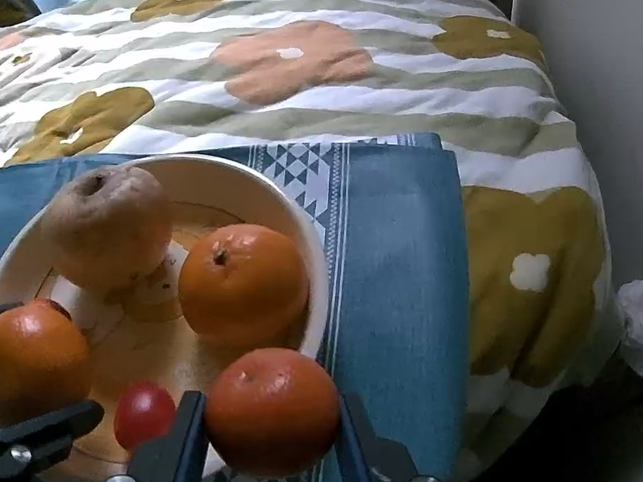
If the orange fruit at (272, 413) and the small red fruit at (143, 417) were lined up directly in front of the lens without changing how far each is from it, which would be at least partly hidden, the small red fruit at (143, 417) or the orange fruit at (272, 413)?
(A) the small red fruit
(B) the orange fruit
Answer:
(A)
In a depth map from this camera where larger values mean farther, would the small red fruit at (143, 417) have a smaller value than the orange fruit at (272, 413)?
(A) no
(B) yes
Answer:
(A)
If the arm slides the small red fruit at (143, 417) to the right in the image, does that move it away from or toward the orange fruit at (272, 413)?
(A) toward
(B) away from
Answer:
(A)
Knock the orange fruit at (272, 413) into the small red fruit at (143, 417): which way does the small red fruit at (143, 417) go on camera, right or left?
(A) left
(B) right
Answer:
(A)
